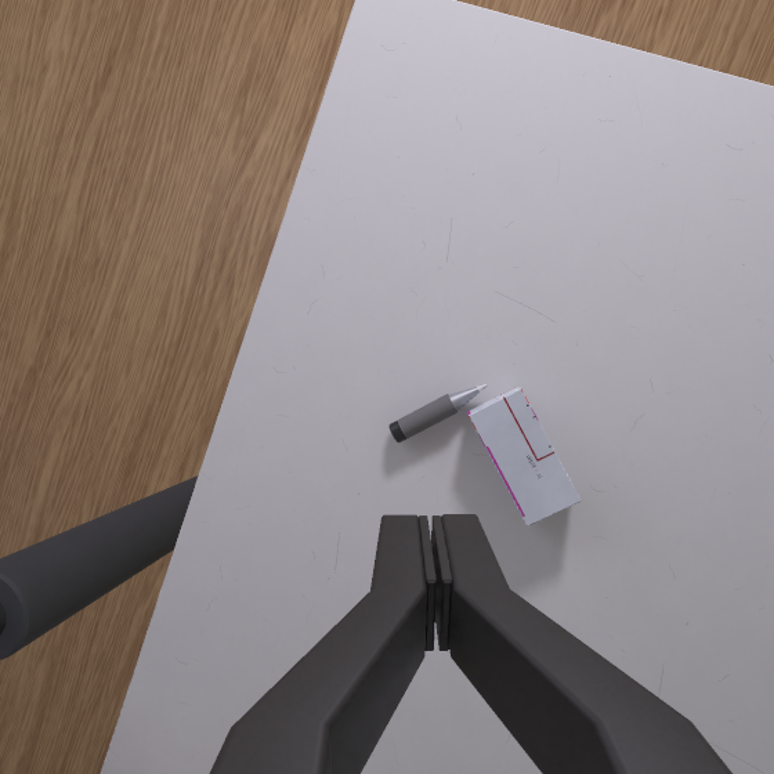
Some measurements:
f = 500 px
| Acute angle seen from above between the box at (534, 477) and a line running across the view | 62° |
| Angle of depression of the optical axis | 82° |
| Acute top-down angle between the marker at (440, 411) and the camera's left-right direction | 28° |
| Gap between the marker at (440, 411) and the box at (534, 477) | 0.5 cm |
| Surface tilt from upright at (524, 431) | 90° |
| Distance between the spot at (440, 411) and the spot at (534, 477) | 9.0 cm |
